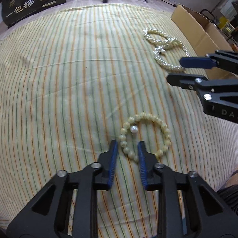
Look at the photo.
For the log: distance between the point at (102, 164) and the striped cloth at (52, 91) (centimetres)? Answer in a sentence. distance from the point at (102, 164) to the striped cloth at (52, 91) is roughly 10.3 centimetres
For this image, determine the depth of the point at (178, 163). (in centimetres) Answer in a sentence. The point at (178, 163) has a depth from the camera of 12.3 centimetres.
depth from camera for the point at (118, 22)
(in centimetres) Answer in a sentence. The point at (118, 22) has a depth from the camera of 16.2 centimetres.
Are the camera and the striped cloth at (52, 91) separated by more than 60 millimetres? yes
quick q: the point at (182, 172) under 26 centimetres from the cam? yes
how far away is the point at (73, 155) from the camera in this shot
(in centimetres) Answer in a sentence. Looking through the camera, the point at (73, 155) is about 10.9 centimetres away.
